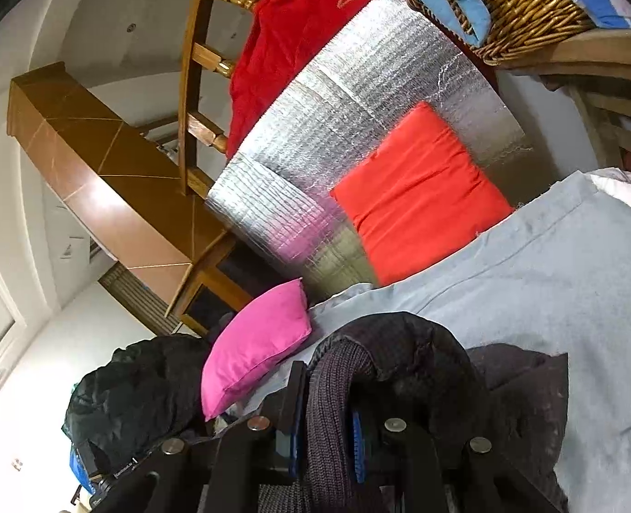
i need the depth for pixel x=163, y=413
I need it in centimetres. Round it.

65 cm, roughly.

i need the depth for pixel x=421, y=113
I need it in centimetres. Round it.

65 cm, roughly.

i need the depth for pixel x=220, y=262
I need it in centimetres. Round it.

102 cm, roughly.

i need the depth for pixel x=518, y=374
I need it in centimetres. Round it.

22 cm, roughly.

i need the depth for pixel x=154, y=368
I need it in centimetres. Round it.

78 cm, roughly.

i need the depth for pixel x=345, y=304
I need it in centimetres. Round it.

65 cm, roughly.

